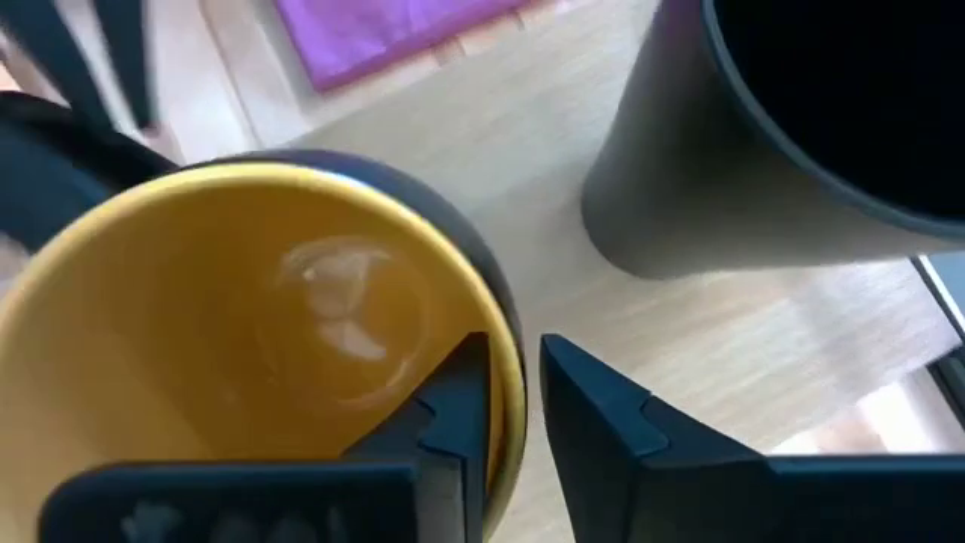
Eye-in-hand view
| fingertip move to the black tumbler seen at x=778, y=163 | 0.034 metres to the right; 0.046 metres up; 0.022 metres back |
